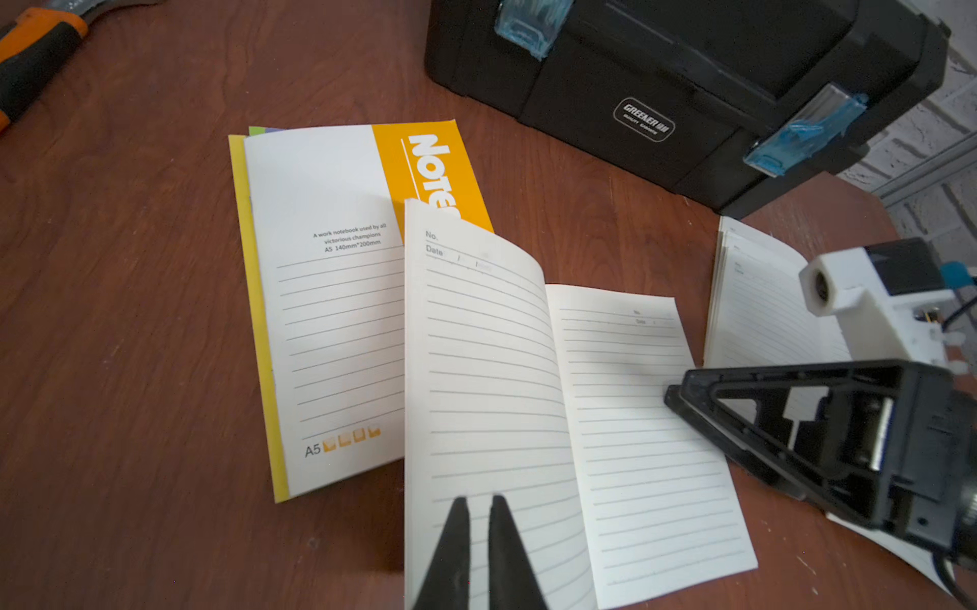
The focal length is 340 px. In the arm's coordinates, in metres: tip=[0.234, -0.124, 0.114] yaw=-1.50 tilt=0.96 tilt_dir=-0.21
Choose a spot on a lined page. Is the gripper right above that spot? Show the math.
Lined page: pixel (486, 416)
Where the gripper would land: (434, 501)
Offset right in the image ≈ 0.025 m
Offset up in the image ≈ 0.034 m
Image right, in the arm's axes = (cos(yaw), sin(yaw)) = (cos(-1.50), sin(-1.50)) = (0.071, -0.997)
Image up, in the arm's axes = (-sin(yaw), cos(yaw)) = (0.997, 0.071)
Move = offset right · image right + offset up · image up = 0.025 · (0.071, -0.997) + 0.034 · (0.997, 0.071) = (0.036, -0.023) m
Target = tip + move = (0.234, -0.124) + (0.036, -0.023) = (0.270, -0.147) m
Distance to move = √(0.036² + (-0.023)²) = 0.043 m
Lined up (within 0.02 m)? 0.043 ≥ 0.02, so no
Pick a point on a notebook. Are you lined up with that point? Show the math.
Notebook: pixel (323, 183)
Where the gripper would land: (434, 501)
Offset right in the image ≈ -0.075 m
Offset up in the image ≈ 0.185 m
Image right, in the arm's axes = (cos(yaw), sin(yaw)) = (cos(-1.50), sin(-1.50)) = (0.071, -0.997)
Image up, in the arm's axes = (-sin(yaw), cos(yaw)) = (0.997, 0.071)
Move = offset right · image right + offset up · image up = -0.075 · (0.071, -0.997) + 0.185 · (0.997, 0.071) = (0.179, 0.088) m
Target = tip + move = (0.234, -0.124) + (0.179, 0.088) = (0.413, -0.036) m
Distance to move = √(0.179² + 0.088²) = 0.199 m
Lined up (within 0.02 m)? 0.199 ≥ 0.02, so no
